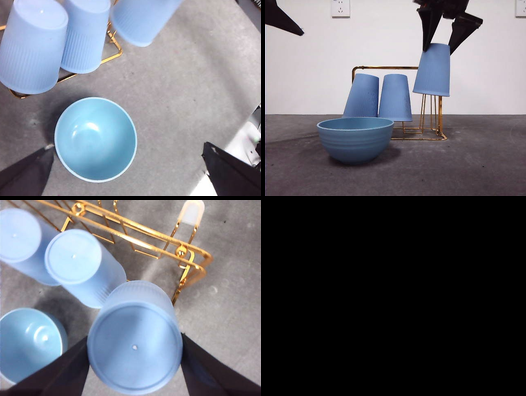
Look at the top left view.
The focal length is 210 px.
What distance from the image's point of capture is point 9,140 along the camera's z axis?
0.968ft

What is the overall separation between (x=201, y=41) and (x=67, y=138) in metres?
0.48

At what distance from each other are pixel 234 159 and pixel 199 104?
414mm

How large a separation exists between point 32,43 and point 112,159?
0.20 meters

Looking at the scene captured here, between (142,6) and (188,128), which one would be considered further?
(188,128)

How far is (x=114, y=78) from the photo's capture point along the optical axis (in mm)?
419

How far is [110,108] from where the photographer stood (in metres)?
0.33

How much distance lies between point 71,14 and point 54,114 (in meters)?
0.16

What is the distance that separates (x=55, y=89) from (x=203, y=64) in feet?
1.30

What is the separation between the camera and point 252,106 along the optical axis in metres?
0.59

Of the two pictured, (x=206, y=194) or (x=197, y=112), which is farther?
(x=197, y=112)

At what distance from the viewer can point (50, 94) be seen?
13.67 inches

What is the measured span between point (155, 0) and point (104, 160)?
240 millimetres

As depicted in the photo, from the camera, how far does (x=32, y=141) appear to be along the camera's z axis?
30.7 centimetres

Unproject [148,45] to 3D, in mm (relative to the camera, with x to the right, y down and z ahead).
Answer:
(45, -126, 503)

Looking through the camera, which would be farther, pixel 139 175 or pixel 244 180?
pixel 139 175

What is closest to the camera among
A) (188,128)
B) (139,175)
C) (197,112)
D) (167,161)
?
(139,175)

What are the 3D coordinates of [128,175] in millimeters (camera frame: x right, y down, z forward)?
(-4, 131, 350)

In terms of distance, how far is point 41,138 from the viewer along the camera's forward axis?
0.31 meters

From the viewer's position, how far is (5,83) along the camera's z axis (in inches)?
10.77

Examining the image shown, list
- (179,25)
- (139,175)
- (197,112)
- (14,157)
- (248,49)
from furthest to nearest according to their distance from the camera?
(248,49)
(179,25)
(197,112)
(139,175)
(14,157)

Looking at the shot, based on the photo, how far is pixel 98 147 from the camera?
336 mm

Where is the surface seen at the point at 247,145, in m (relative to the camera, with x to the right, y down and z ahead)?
(0.284, 0.117, 0.509)
